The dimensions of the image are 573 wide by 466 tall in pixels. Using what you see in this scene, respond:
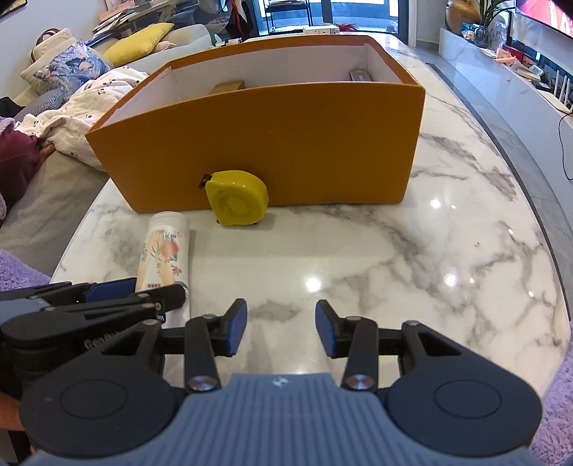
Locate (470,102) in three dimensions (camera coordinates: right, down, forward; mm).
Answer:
(1129, -824, 1145)

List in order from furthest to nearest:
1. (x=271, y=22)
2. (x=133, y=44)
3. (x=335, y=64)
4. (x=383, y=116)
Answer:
(x=271, y=22) → (x=133, y=44) → (x=335, y=64) → (x=383, y=116)

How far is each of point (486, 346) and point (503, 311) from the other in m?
0.036

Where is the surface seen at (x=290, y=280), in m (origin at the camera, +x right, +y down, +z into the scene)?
(0.006, 0.031, 0.207)

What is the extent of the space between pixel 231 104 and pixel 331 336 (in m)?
0.158

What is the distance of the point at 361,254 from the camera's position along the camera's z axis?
0.692 ft

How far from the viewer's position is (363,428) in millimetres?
41

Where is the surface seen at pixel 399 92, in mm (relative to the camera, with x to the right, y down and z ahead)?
(77, -97, 144)

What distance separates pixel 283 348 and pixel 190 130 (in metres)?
0.176

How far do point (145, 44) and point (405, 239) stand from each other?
165.8cm

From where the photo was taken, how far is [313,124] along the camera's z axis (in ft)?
0.568

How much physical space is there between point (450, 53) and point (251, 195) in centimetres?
255.4

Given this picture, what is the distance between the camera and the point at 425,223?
219mm

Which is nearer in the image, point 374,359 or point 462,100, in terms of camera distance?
point 374,359

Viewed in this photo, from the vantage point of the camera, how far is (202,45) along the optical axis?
120.2cm

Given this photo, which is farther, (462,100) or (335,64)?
(462,100)

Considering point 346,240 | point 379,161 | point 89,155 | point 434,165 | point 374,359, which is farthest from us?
point 89,155

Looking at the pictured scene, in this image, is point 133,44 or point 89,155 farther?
point 133,44

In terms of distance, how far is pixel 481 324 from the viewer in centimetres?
15.6

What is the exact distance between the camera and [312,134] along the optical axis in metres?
0.180

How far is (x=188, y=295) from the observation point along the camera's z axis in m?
0.211

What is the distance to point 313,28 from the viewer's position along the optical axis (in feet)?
2.334

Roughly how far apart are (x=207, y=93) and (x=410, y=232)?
0.347 meters
